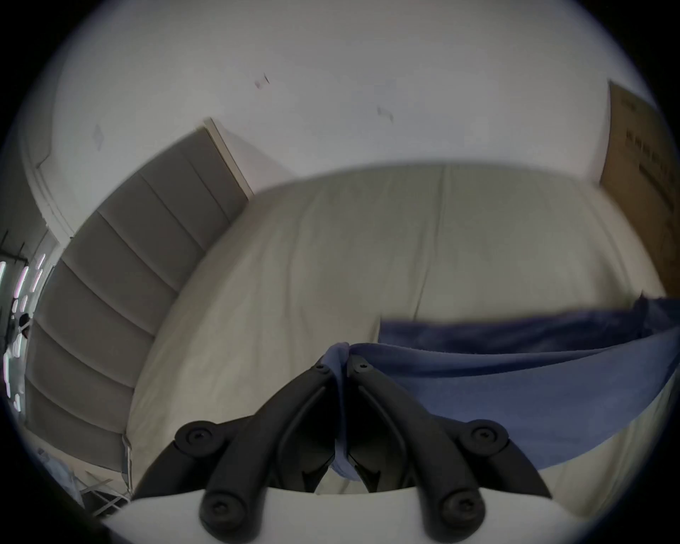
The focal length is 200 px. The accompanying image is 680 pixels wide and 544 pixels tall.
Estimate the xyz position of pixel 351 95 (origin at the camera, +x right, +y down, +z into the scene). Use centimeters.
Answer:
(3.2, -50.2, 42.5)

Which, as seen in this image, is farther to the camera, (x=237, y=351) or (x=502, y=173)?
(x=502, y=173)

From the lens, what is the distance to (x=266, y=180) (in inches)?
28.35

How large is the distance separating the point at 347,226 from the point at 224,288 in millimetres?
297

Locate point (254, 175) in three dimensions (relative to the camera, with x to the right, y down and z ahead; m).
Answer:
(-0.347, -0.394, 0.707)

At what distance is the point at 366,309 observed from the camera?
0.272m

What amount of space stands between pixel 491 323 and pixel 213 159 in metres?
0.867

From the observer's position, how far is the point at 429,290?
0.261 metres

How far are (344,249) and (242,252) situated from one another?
27.2 centimetres

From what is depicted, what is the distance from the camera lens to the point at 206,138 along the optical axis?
1.656ft

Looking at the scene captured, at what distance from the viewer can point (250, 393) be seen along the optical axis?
0.231m

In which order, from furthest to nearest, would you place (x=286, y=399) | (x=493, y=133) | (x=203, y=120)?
1. (x=203, y=120)
2. (x=493, y=133)
3. (x=286, y=399)

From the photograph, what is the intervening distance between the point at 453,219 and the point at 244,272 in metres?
0.440

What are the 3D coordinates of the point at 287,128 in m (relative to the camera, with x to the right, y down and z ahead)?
(-0.175, -0.474, 0.537)

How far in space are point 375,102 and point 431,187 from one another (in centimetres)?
30.0

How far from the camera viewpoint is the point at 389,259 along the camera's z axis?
1.035 feet

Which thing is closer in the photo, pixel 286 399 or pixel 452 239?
pixel 286 399

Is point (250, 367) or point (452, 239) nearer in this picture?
point (250, 367)

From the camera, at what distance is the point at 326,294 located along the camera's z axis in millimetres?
306

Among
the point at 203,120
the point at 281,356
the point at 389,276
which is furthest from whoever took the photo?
the point at 203,120

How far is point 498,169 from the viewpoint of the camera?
415 millimetres

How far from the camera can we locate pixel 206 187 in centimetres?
54.5

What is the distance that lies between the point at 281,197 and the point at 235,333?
1.515 feet
